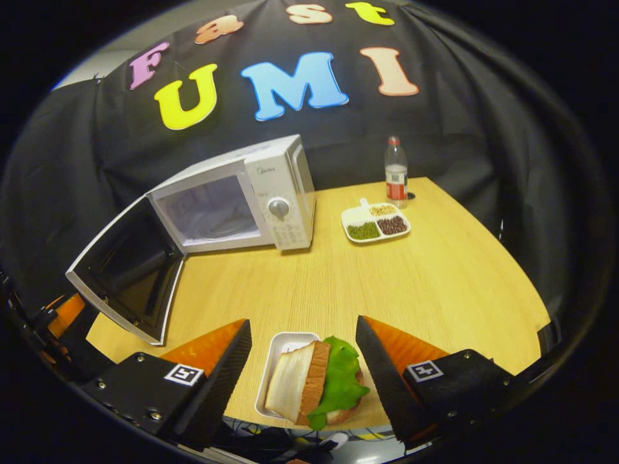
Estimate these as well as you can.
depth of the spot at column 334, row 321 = 29.3 centimetres
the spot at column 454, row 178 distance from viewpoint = 67.5 centimetres
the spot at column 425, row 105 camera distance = 54.9 centimetres
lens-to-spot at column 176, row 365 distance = 6.0 centimetres
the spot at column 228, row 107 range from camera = 60.1 centimetres
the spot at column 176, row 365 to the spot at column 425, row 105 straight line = 93.9 centimetres
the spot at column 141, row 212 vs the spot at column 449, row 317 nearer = the spot at column 449, row 317
